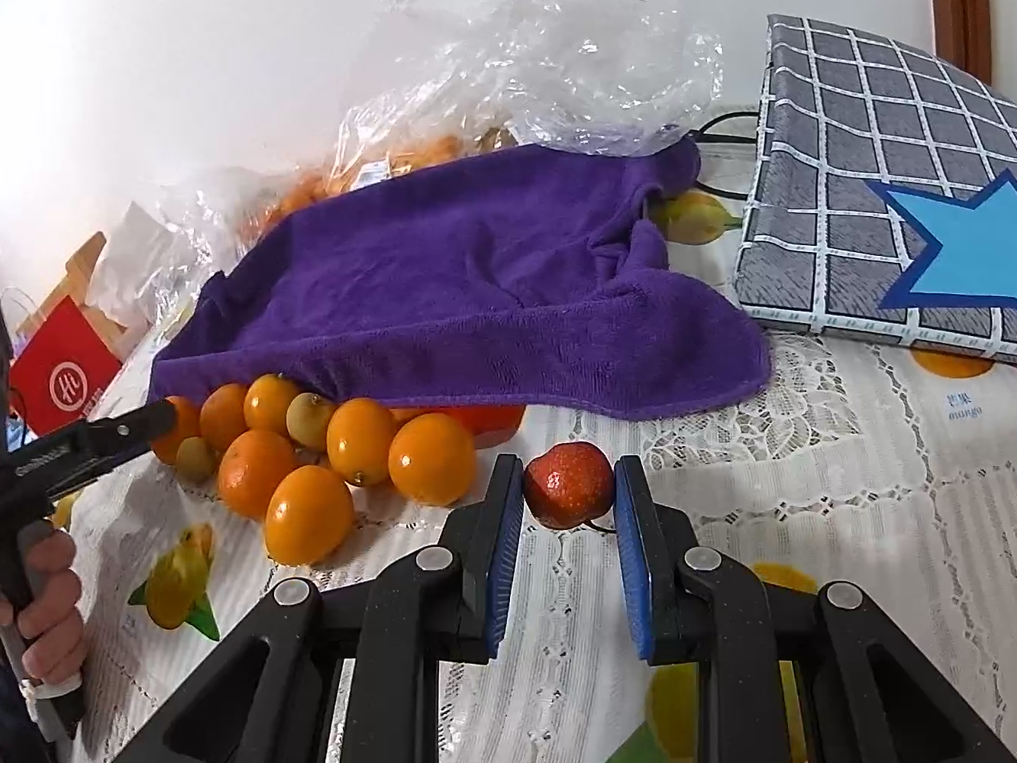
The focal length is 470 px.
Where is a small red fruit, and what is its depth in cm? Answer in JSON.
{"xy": [567, 493], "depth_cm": 10.7}
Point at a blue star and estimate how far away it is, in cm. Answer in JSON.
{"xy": [941, 205], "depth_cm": 18.4}
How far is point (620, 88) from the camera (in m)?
0.306
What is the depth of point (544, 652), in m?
0.114
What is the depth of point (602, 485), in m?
0.110
